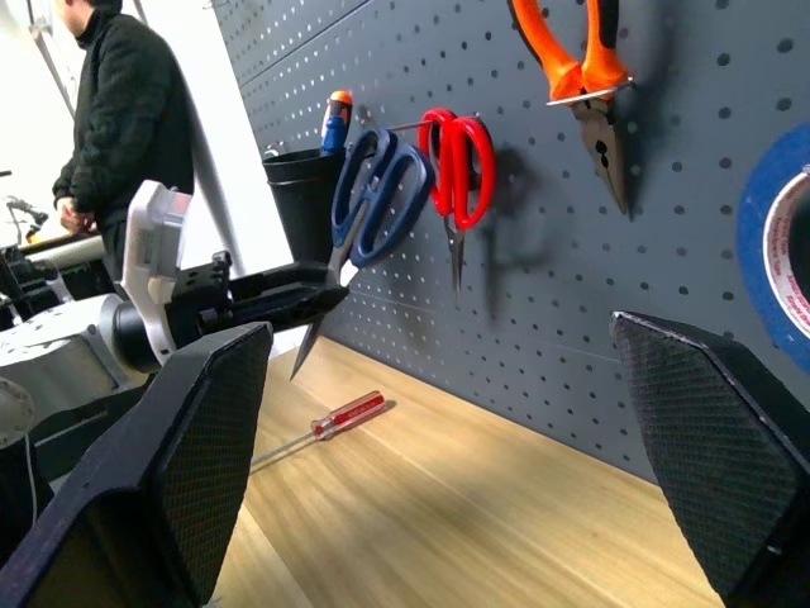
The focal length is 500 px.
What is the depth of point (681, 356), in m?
0.080
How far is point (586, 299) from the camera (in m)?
0.361
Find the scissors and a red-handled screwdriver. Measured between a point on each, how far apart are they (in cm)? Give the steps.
Scissors: at (448, 139), depth ~ 35.8 cm
Red-handled screwdriver: at (363, 408), depth ~ 57.2 cm
Difference in the image plane ~ 25.0 cm
Depth difference = 57.2 - 35.8 = 21.4 cm
Total distance = sqrt(difference in the image plane**2 + depth difference**2) = sqrt(25.0**2 + 21.4**2) = 32.9 cm
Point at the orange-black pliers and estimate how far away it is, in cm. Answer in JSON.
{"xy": [586, 85], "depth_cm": 26.2}
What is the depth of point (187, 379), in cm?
7.2
